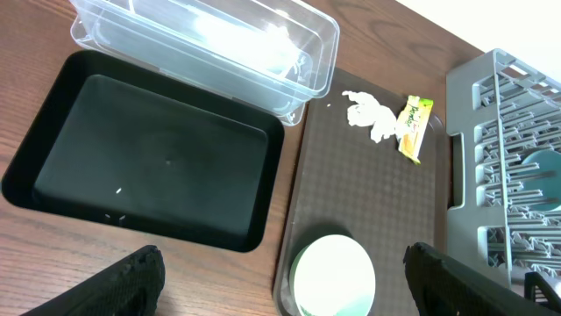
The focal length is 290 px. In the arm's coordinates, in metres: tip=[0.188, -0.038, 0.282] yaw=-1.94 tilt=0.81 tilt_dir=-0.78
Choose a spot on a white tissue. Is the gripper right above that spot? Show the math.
White tissue: at (366, 113)
Going straight down, the gripper lands at: (190, 241)
Gap right in the image ≈ 0.272 m
Gap up in the image ≈ 0.216 m
Image right, in the arm's axes = (cos(yaw), sin(yaw)) = (cos(-1.94), sin(-1.94)) = (-0.361, -0.933)
Image up, in the arm's axes = (-sin(yaw), cos(yaw)) = (0.933, -0.361)
Move = gap right × image right + gap up × image up = 0.272 × (-0.361, -0.933) + 0.216 × (0.933, -0.361) = (0.103, -0.332) m
New position = tip + move = (0.188, -0.038) + (0.103, -0.332) = (0.291, -0.370) m
Length of the move = √(0.103² + (-0.332)²) = 0.348 m
Lined up (within 0.02 m)? 0.348 ≥ 0.02, so no
